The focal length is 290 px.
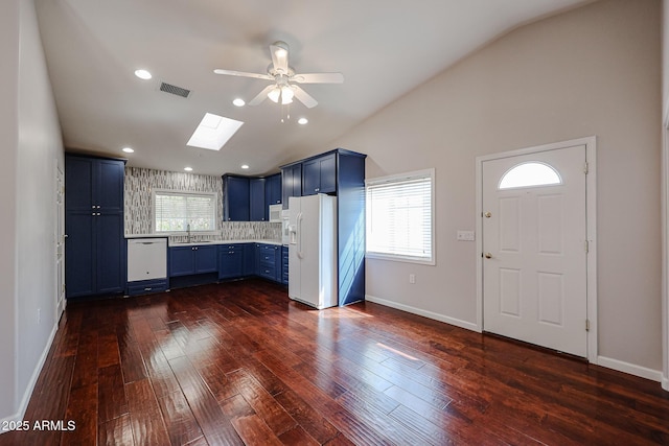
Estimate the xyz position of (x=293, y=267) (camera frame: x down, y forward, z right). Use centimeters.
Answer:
(75, 475, -69)

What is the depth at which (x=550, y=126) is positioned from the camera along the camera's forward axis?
9.33ft

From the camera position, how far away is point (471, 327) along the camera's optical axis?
338 cm

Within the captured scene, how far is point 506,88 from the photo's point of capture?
313 cm

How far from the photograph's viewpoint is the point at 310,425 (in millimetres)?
1795

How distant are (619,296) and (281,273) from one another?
15.7ft

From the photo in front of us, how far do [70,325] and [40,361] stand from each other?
4.52ft

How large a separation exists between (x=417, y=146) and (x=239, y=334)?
3.28 meters

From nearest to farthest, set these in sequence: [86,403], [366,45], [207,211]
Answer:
[86,403] → [366,45] → [207,211]

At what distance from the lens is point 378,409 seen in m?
1.95

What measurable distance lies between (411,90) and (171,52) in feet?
9.61

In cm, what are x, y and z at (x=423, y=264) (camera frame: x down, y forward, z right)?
(56, 385, 120)

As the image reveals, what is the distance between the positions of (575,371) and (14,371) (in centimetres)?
416

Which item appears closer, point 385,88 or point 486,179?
point 486,179

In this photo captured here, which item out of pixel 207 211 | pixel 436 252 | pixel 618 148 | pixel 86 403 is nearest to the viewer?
pixel 86 403

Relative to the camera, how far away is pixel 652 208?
234 cm

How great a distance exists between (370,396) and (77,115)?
191 inches

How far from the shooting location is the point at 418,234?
3.96m

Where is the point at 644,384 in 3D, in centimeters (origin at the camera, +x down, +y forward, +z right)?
(128, 225, 245)

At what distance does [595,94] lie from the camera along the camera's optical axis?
2.60 m

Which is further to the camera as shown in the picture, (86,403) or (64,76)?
(64,76)

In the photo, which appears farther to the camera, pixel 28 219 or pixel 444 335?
pixel 444 335

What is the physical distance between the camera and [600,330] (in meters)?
2.59
